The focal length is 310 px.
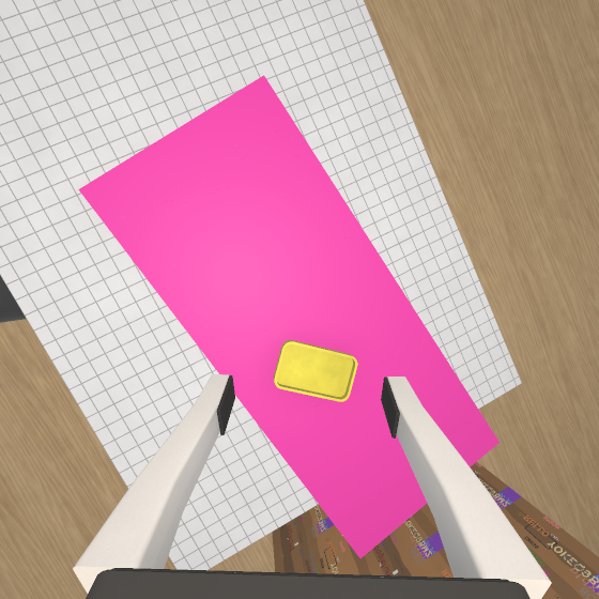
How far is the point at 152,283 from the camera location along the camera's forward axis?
374mm

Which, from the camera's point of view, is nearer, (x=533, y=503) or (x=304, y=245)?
(x=304, y=245)

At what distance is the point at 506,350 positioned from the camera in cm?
45.5

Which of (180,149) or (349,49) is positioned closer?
(180,149)

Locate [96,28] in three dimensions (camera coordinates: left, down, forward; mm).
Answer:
(234, -314, 354)

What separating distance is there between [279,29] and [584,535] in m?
2.27

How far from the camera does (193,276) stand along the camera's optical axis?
0.38 metres

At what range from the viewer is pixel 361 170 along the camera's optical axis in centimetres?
40.9

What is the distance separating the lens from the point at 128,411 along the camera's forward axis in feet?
1.24

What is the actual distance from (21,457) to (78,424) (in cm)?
21.1

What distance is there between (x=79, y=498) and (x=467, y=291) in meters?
1.43

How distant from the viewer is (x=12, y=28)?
0.34m

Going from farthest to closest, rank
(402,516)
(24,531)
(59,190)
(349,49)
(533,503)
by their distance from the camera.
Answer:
(533,503)
(24,531)
(402,516)
(349,49)
(59,190)

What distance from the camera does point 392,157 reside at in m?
0.41

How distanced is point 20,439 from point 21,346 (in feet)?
1.07

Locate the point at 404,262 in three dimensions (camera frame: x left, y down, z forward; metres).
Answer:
(-0.146, -0.051, 0.424)

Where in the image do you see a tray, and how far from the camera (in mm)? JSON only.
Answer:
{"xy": [315, 371], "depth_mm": 407}

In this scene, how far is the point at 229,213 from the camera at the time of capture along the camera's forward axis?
1.259ft
